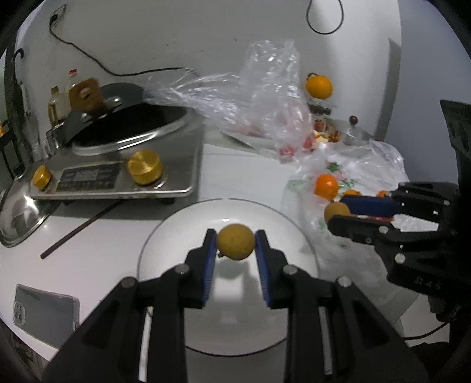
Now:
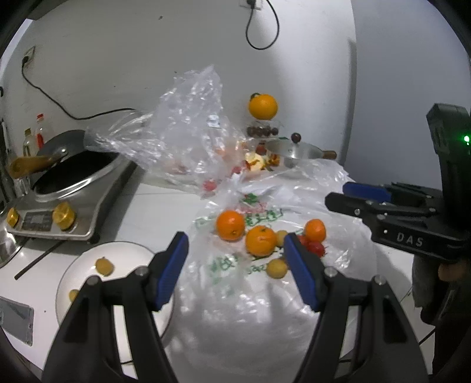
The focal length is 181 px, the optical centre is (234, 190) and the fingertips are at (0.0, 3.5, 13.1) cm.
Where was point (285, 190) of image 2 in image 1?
[356, 164]
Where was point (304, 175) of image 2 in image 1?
[373, 153]
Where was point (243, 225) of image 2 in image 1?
[337, 188]
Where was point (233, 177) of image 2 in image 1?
[321, 146]
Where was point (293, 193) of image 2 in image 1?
[361, 167]
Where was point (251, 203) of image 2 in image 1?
[333, 171]
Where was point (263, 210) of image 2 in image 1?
[342, 179]
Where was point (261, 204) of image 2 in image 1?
[341, 173]
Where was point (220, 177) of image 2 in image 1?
[298, 145]
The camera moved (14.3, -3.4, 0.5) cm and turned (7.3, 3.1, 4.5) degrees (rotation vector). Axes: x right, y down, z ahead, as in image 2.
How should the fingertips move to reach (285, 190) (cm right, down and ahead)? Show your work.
Match in image 1: (356, 164)
Lens distortion: too large to triangulate
Depth ≈ 33.1 cm
Right of the camera ≈ 9.7 cm
Down from the camera ≈ 0.0 cm
Offset = (right, down, depth) − fingertips = (9.7, 0.0, 33.1) − (0.0, 3.5, 13.1) = (9.7, -3.5, 20.0) cm
Between the fingers? no
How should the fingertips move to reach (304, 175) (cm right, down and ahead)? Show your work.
Match in image 1: (373, 153)
Lens distortion: too large to triangulate
Depth ≈ 30.6 cm
Right of the camera ≈ 12.7 cm
Down from the camera ≈ -2.7 cm
Offset = (right, down, depth) − fingertips = (12.7, -2.7, 30.6) − (0.0, 3.5, 13.1) = (12.7, -6.2, 17.5) cm
Between the fingers? no
